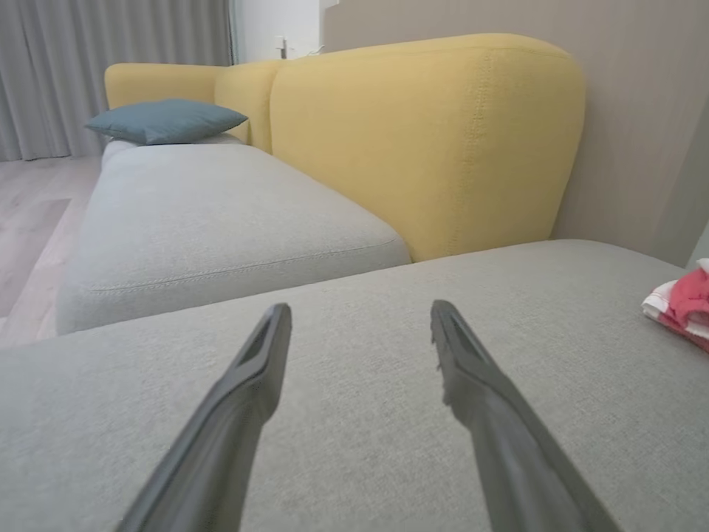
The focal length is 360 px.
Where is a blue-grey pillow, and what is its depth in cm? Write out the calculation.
Pixel: (170, 120)
Opposite edges: (86, 124), (246, 118)
Apparent span = sqrt((246 - 86)^2 + (124 - 118)^2) = 160 px
Real span: about 65.7 cm
Distance = focal length * real span / apparent span = 360 * 65.7 / 160 = 147.8 cm
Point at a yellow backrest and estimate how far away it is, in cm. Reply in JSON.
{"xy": [433, 124], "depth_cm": 62.5}
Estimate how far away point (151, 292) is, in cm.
47.6
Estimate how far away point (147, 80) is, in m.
2.220
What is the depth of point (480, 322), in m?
0.336
